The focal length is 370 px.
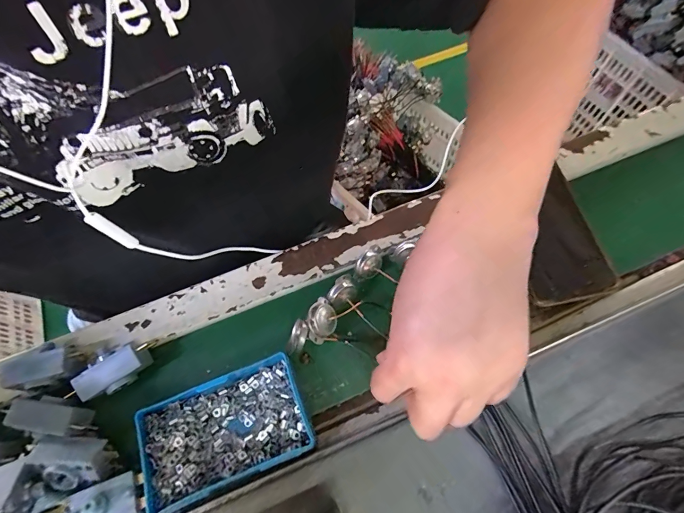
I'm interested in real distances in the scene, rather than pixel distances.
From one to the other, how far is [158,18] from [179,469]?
273 millimetres

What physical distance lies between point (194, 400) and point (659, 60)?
0.997 metres

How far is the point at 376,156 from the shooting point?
876 millimetres

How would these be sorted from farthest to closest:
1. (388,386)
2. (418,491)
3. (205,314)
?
1. (205,314)
2. (418,491)
3. (388,386)

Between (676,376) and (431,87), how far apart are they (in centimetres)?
80.5

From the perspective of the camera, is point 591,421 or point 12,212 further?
point 591,421

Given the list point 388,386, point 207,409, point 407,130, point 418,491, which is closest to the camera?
point 388,386

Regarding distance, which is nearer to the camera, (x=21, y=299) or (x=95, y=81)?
(x=95, y=81)

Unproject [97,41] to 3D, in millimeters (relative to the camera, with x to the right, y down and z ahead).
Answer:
(-108, -95, 161)

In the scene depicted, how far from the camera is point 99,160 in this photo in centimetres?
21.6

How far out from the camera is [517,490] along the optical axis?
0.229m

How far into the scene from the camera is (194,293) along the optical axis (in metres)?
0.320

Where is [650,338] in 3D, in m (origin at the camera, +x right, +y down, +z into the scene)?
(0.231, 0.062, 0.273)

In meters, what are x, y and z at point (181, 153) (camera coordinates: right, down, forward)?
(-0.102, -0.065, 0.231)

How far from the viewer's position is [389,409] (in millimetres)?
277

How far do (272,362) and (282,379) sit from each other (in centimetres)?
1.5

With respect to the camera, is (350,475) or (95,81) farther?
(350,475)

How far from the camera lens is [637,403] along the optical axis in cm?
25.0

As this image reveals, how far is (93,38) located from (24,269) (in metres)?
0.205

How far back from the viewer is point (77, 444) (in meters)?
0.253

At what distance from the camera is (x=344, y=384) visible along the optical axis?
291mm

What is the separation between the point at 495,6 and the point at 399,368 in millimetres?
241

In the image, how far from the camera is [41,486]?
0.244 meters
